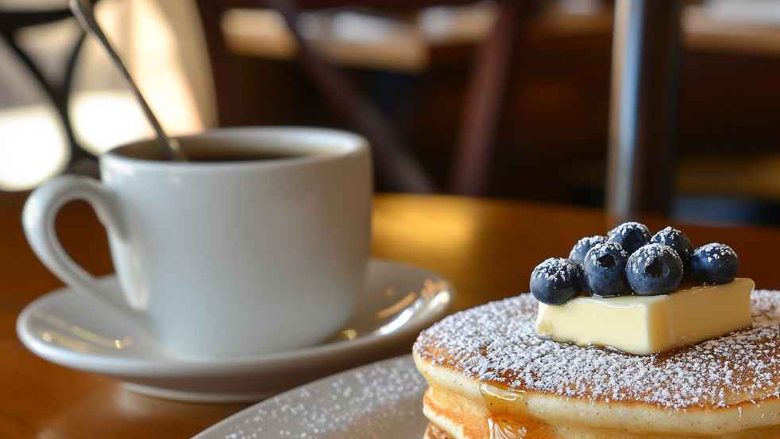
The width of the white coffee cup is 0.076 meters.
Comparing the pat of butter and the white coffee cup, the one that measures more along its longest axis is the white coffee cup.
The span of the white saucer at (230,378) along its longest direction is 0.142 meters.
